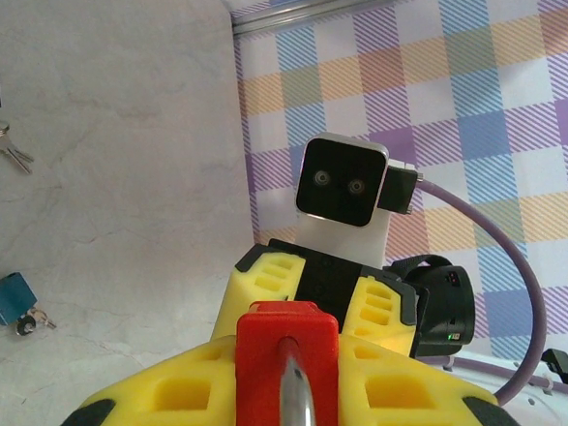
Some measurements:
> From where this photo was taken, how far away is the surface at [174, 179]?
Estimated at 19.0 inches.
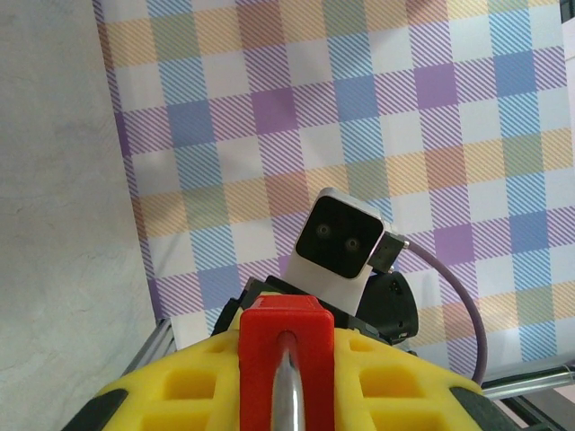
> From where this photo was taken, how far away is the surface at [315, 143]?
Estimated at 29.5 inches.
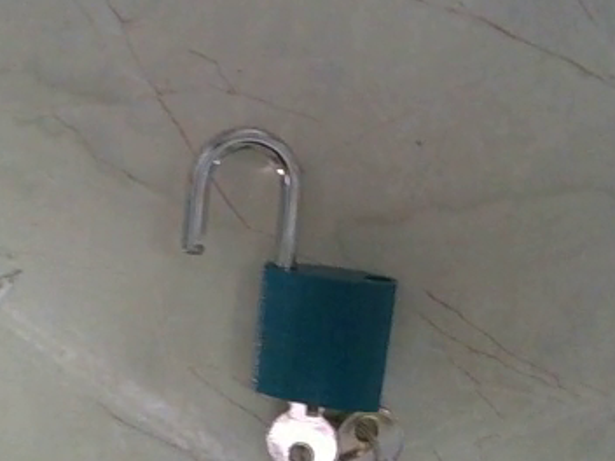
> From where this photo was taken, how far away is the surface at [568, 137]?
Estimated at 5.0 inches.
